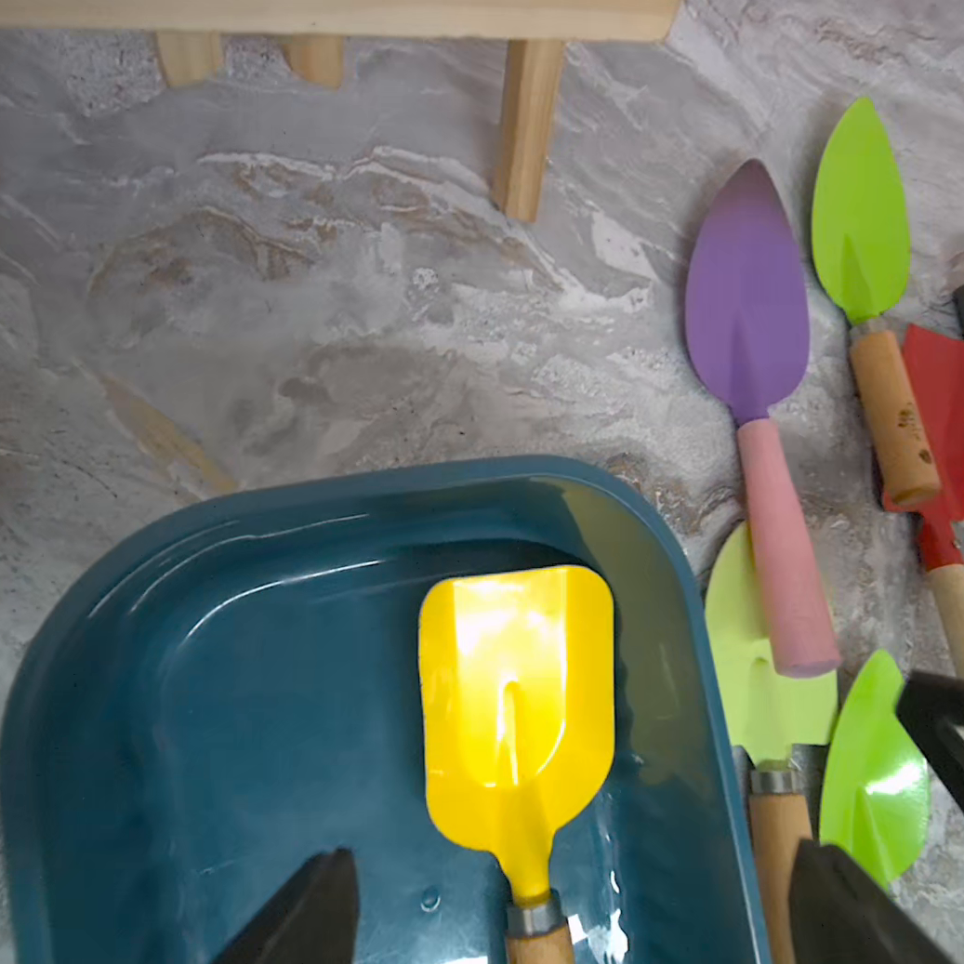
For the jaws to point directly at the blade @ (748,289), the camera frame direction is up.
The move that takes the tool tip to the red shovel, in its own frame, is 19.9 cm to the right, 0.7 cm up and 27.0 cm forward.
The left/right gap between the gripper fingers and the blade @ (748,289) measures 8.0 cm to the right.
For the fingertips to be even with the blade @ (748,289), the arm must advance 23.8 cm.
